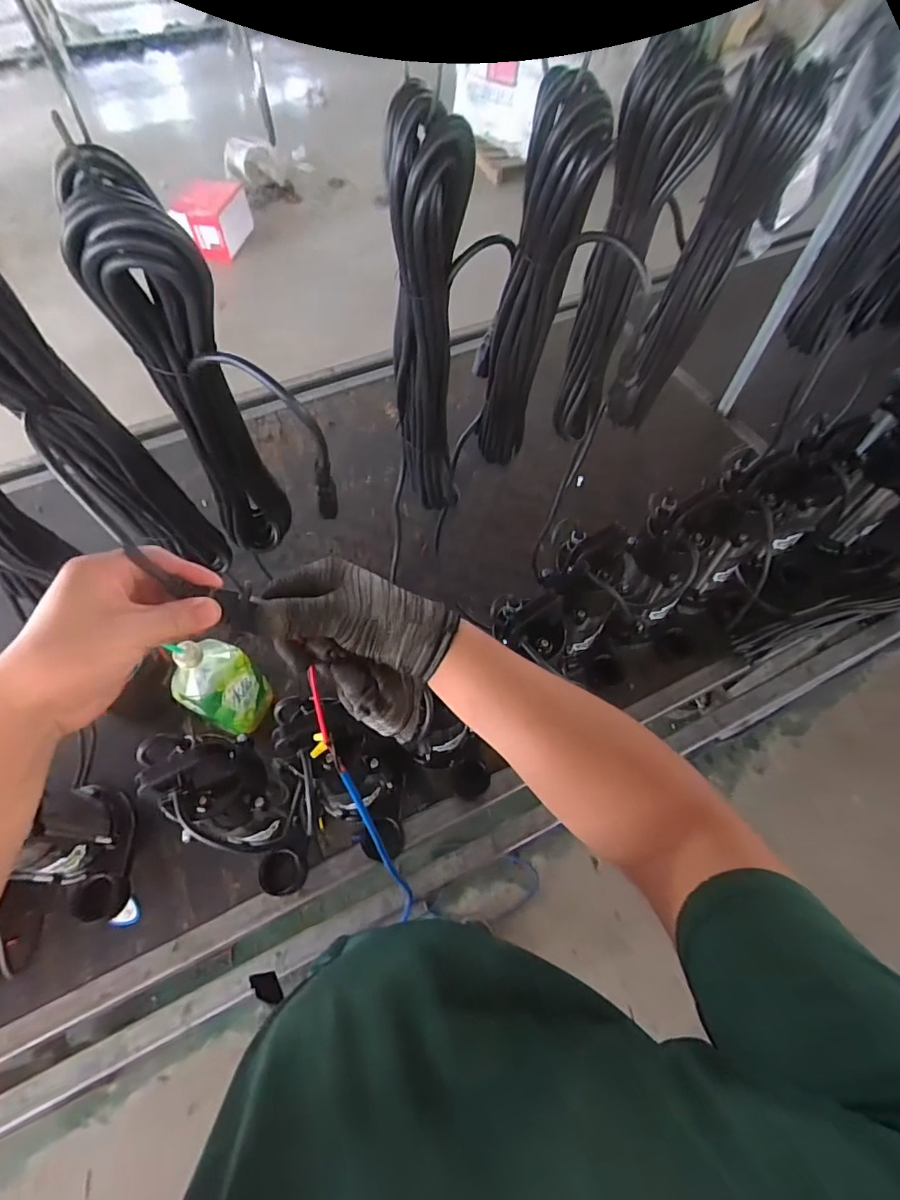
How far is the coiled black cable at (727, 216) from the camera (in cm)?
54.5
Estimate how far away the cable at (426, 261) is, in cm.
46.3
